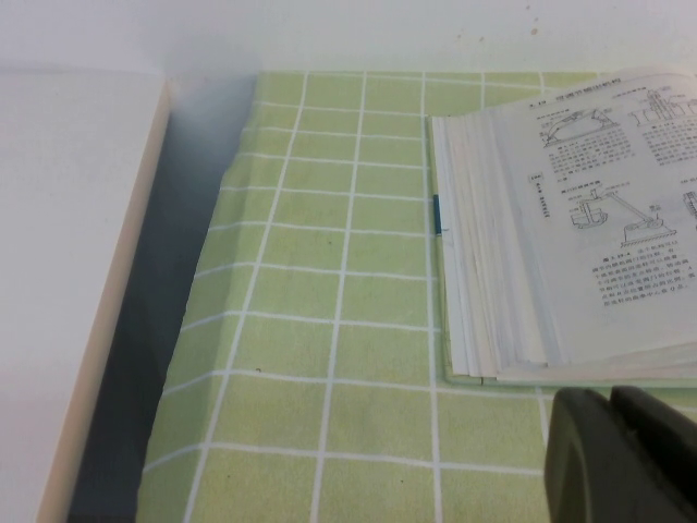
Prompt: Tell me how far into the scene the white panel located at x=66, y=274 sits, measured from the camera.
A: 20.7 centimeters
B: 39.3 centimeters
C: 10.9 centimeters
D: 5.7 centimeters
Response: B

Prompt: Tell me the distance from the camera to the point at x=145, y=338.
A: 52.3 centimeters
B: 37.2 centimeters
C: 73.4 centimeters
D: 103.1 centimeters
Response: C

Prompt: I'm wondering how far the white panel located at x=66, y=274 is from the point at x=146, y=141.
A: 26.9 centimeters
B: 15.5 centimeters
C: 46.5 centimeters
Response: B

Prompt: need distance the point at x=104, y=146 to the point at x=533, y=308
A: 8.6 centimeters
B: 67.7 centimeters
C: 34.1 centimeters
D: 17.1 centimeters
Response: C

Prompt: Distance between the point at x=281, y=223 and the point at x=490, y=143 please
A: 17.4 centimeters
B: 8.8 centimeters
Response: A

